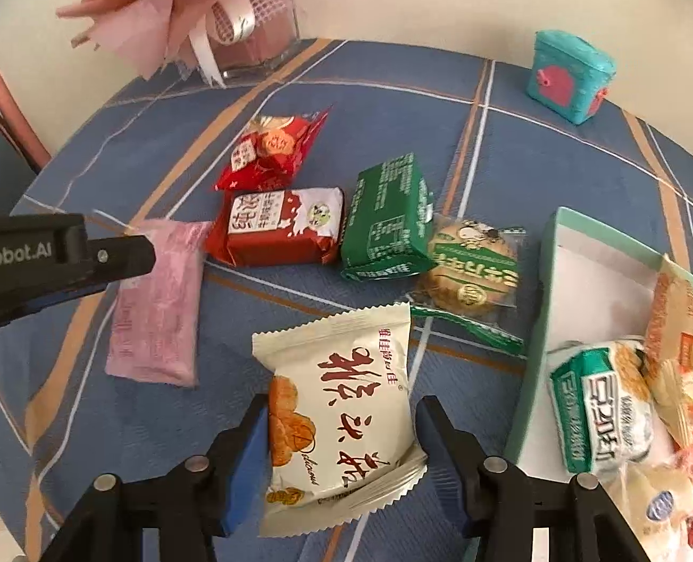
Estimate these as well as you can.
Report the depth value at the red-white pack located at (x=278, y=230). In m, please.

0.170 m, roughly.

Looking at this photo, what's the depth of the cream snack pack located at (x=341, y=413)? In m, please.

About 0.100 m from the camera.

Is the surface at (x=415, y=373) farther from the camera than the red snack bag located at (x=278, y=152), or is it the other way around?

The red snack bag located at (x=278, y=152) is further.

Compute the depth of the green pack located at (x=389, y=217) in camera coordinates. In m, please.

Its depth is about 0.154 m.

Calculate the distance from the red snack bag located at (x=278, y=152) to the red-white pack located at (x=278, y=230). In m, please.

Somewhere around 0.047 m.

